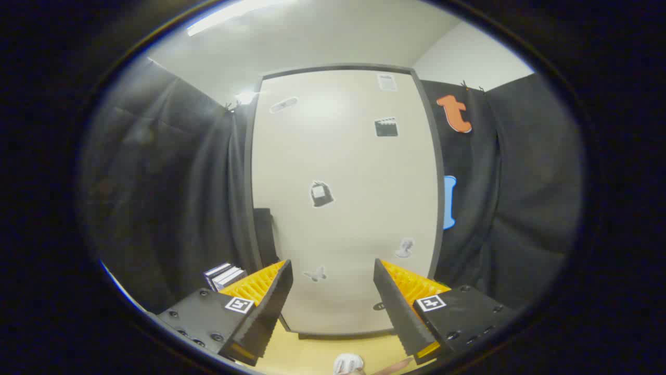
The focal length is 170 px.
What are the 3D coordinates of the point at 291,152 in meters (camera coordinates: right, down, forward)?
(-0.082, -0.085, 0.286)

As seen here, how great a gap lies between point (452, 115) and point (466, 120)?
0.307 ft

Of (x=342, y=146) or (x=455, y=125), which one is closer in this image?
(x=342, y=146)

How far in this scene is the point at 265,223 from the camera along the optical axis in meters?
0.26

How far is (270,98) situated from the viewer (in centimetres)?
28.1

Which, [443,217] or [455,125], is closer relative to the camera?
[443,217]

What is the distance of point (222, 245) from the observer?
0.78 m

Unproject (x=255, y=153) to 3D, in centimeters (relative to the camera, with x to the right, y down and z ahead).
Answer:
(-15.4, -8.8, 28.7)

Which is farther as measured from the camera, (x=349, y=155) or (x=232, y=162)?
(x=232, y=162)

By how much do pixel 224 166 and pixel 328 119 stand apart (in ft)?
2.94

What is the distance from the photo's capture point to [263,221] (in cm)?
26.3

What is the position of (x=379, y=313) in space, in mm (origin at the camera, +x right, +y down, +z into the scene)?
(100, 330, 305)

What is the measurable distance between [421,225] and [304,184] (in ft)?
0.76

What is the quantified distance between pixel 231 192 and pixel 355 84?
907mm

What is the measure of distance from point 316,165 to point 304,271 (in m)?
0.23

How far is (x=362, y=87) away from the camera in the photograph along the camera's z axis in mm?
278

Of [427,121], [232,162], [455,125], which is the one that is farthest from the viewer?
[232,162]

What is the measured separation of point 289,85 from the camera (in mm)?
279

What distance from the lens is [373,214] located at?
0.29 meters

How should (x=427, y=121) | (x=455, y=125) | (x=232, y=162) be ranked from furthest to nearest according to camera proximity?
1. (x=232, y=162)
2. (x=455, y=125)
3. (x=427, y=121)

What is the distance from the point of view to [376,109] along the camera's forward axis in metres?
0.28

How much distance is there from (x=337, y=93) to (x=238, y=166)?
2.772 feet

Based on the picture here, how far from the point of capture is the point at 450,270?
764 mm
